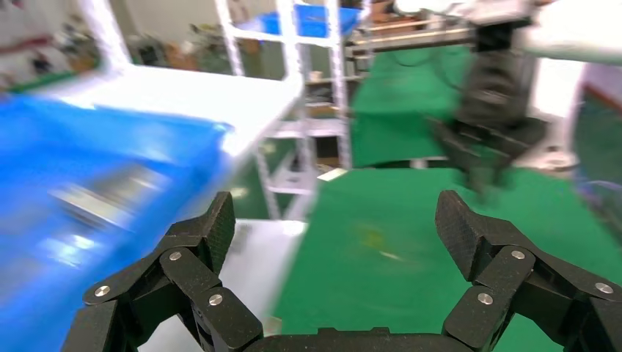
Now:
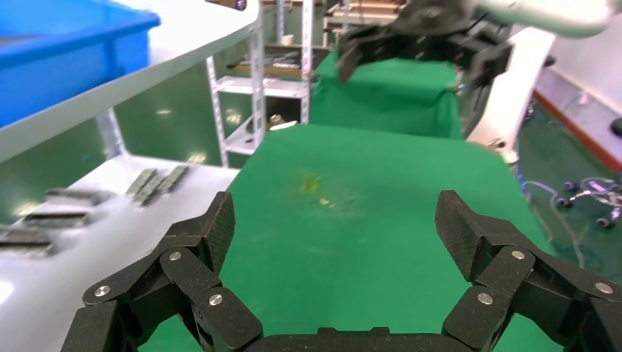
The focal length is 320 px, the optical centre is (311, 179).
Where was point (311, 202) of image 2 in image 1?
[376, 256]
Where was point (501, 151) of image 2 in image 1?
[555, 156]
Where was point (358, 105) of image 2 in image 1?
[397, 135]
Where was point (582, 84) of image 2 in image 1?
out of view
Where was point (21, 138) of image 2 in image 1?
hidden
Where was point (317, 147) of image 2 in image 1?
[370, 194]
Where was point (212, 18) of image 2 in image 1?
[260, 94]
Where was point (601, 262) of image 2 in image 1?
out of view
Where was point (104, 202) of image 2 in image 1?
hidden
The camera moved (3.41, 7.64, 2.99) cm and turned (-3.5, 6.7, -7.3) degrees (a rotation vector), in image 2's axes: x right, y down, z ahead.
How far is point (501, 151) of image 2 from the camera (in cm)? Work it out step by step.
Match in image 1: (555, 156)
Lens distortion: small
With the camera's turn undone = (555, 156) rotated by (3.5, -6.7, 7.3) degrees = (503, 166)
Parallax in y = 166 - 151 = 15 px
Pixels from centre = 166 - 179 = -13 px
Depth = (focal length * move down - pixels from centre * move ahead) / parallax = (320 * 7.64 - (-13) * 2.99) / 15 = (2444.8 - (-38.87)) / 15 = 2483.67 / 15 = 165.6 cm
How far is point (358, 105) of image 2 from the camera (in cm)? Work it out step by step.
Match in image 1: (397, 135)
Lens distortion: small
With the camera's turn undone = (397, 135) rotated by (3.5, -6.7, 7.3) degrees = (365, 125)
Parallax in y = 125 - 105 = 20 px
Pixels from centre = 125 - 179 = -54 px
Depth = (focal length * move down - pixels from centre * move ahead) / parallax = (320 * 7.64 - (-54) * 2.99) / 20 = (2444.8 - (-161.46)) / 20 = 2606.26 / 20 = 130.3 cm
